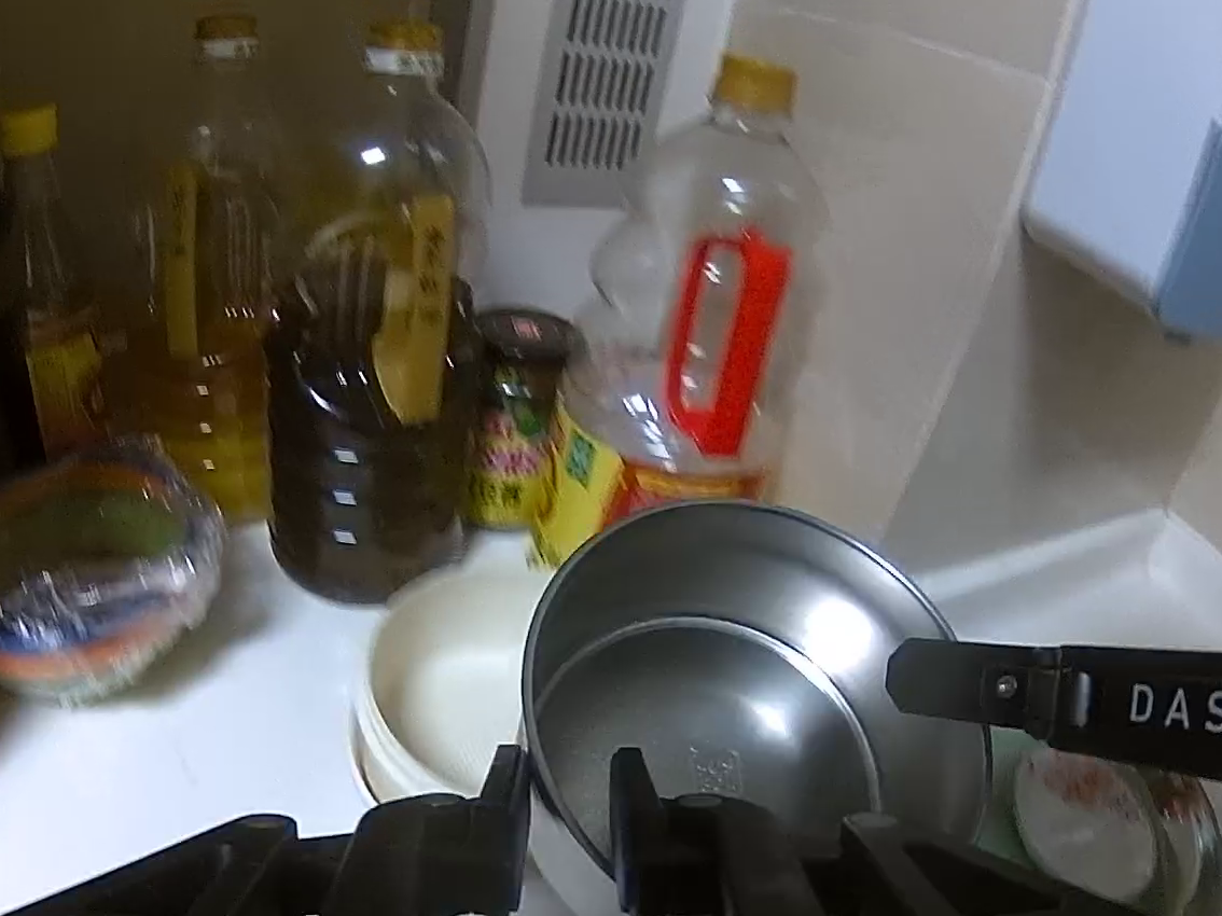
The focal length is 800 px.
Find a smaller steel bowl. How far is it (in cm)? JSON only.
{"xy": [704, 738], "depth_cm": 20.8}
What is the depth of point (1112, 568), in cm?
58.8
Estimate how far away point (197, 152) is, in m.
0.321
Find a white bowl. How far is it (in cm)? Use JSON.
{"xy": [434, 684], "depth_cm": 32.0}
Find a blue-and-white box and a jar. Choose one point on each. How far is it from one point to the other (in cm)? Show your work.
Blue-and-white box: at (1189, 156), depth: about 19.7 cm
Jar: at (515, 426), depth: about 43.8 cm
Gap in the image plane: about 26.4 cm
Depth gap = 43.8 - 19.7 = 24.1 cm
Total distance = sqrt(gap in the image plane^2 + depth gap^2) = sqrt(26.4^2 + 24.1^2) = 35.7 cm
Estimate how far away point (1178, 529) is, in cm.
59.8
